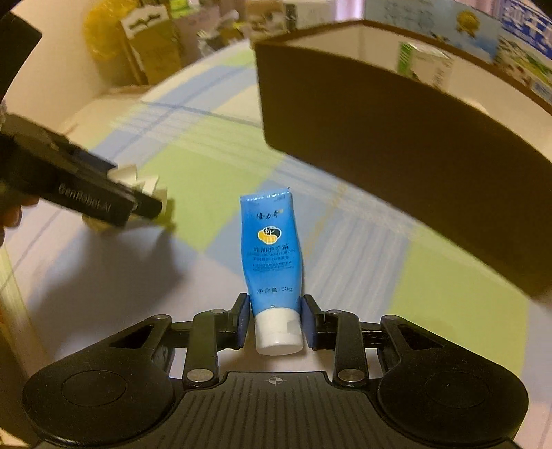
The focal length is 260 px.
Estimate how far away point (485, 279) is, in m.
0.16
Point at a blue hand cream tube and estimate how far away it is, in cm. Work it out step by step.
Position in the image: (271, 251)
Edges: (245, 278), (301, 269)
Span in pixels = √((301 - 245)² + (278 - 269)²) = 57 px
Physical span ≈ 3.2 cm
Distance from the camera = focal length · physical span / span in pixels = 260 · 3.2 / 57 = 14.6 cm
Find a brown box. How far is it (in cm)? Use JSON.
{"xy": [397, 137], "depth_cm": 15.8}
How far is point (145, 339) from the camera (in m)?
0.08
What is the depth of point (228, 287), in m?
0.17
